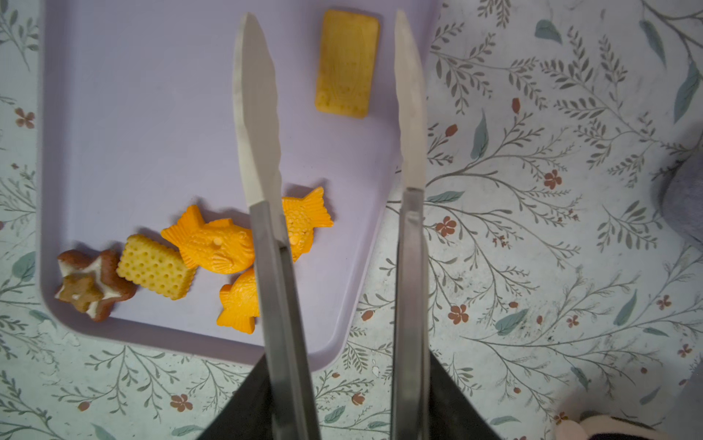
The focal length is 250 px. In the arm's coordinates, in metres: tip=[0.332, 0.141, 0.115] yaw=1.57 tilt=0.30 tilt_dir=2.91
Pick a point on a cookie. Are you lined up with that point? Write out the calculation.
Cookie: pixel (347, 62)
Spot straight below the gripper: (341, 259)
Gap right in the picture ~ 0.003 m
Gap up in the picture ~ 0.130 m
Picture right, in the arm's axes = (cos(yaw), sin(yaw)) = (cos(1.57), sin(1.57)) = (0.001, 1.000)
Picture up, in the arm's axes = (-sin(yaw), cos(yaw)) = (-1.000, 0.001)
Move = gap right * picture right + gap up * picture up = 0.003 * (0.001, 1.000) + 0.130 * (-1.000, 0.001) = (-0.130, 0.003) m
Goal = tip + move = (0.332, 0.141) + (-0.130, 0.003) = (0.202, 0.144) m
Distance to move = sqrt((-0.130)**2 + 0.003**2) = 0.130 m
Lined up (within 0.02 m)? 0.130 >= 0.02, so no
